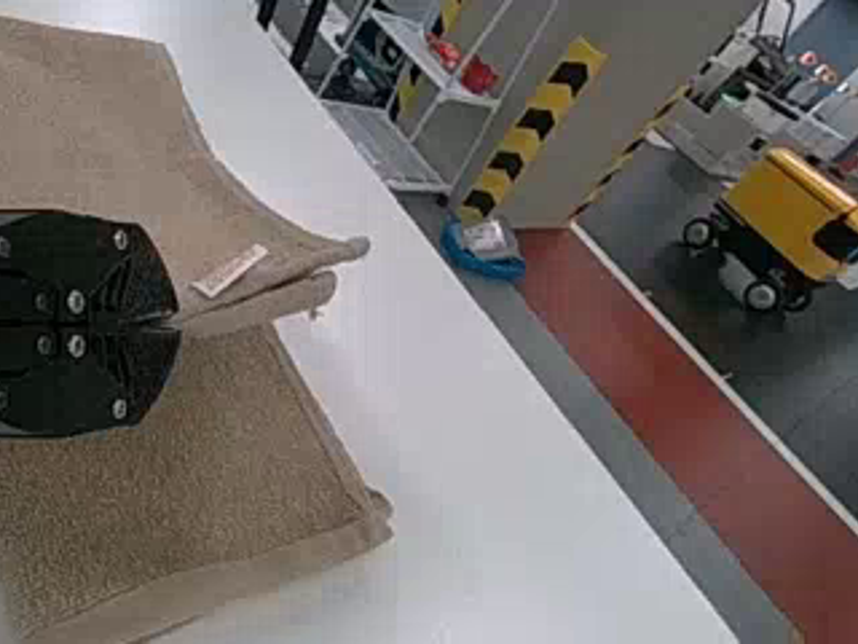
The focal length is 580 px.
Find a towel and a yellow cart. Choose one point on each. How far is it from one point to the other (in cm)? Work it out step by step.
Towel: pixel (38, 111), depth: about 35.8 cm
Yellow cart: pixel (789, 226), depth: about 318.8 cm
Offset in the image plane: about 253.7 cm
Depth offset = 318.8 - 35.8 = 283.0 cm
Total distance = sqrt(offset in the image plane^2 + depth offset^2) = sqrt(253.7^2 + 283.0^2) = 380.1 cm
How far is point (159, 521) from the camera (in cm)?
24.9
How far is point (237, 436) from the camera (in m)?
0.294
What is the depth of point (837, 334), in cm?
379.7
